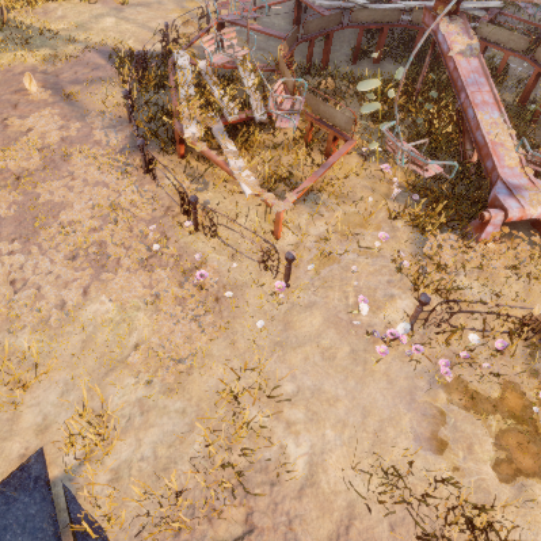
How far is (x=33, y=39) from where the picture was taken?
504 inches

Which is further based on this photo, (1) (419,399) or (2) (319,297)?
(2) (319,297)

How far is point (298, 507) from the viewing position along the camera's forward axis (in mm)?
4846

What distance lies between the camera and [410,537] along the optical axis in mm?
4949

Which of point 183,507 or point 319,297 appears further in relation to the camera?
point 319,297

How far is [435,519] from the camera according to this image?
506 cm

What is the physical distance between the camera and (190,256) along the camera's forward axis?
7.33 m

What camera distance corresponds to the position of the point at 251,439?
17.4ft

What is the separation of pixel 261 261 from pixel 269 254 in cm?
28

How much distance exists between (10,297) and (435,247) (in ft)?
23.7

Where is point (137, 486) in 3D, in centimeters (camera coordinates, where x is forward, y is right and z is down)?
(506, -164, 264)

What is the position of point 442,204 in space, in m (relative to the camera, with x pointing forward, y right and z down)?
(8.87, 3.34, -1.27)

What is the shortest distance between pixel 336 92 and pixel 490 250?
20.5ft

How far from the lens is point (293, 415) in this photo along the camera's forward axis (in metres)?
5.61

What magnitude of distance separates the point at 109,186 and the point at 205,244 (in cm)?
250

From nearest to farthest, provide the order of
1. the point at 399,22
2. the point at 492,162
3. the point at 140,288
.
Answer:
the point at 140,288, the point at 492,162, the point at 399,22

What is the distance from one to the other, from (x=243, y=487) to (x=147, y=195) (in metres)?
5.65

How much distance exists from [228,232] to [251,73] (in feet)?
15.5

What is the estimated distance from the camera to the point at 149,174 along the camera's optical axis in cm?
862

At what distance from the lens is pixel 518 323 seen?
6.67m

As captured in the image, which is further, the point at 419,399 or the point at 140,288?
the point at 140,288

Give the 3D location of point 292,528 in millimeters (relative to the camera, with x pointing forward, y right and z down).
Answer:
(4709, 231, 2890)

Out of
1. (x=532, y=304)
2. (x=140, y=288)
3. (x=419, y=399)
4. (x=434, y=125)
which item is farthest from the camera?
(x=434, y=125)
